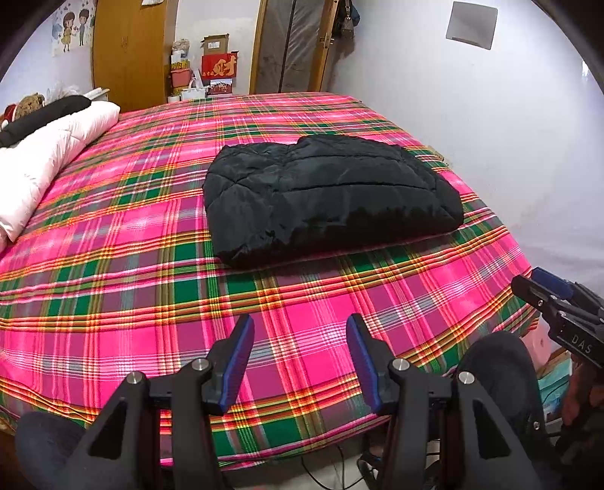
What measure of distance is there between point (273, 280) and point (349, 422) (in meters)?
0.21

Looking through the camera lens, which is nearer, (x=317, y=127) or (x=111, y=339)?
(x=111, y=339)

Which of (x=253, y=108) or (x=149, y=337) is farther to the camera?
(x=253, y=108)

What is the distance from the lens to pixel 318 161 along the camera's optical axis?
342mm

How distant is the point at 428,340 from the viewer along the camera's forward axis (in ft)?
0.92

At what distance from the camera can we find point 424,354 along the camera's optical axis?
0.883ft

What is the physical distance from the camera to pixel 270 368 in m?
0.24

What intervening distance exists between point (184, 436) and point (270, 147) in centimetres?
43.4

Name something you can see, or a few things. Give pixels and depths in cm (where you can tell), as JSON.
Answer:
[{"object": "black quilted jacket", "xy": [332, 196], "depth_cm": 30.9}, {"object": "rolled white quilt", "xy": [49, 150]}]

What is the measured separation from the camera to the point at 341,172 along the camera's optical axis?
33.0 cm

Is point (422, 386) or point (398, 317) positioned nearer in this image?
point (422, 386)

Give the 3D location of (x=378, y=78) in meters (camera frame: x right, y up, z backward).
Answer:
(0.721, 1.626, -1.516)

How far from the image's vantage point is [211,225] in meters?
0.30

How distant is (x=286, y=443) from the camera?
195mm

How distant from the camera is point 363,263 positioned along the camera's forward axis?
356 mm

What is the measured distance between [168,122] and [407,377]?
107.2 cm

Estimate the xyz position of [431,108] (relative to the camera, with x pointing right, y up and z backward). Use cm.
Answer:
(90.2, 101.6, -112.5)

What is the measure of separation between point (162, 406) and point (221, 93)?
285.4 centimetres
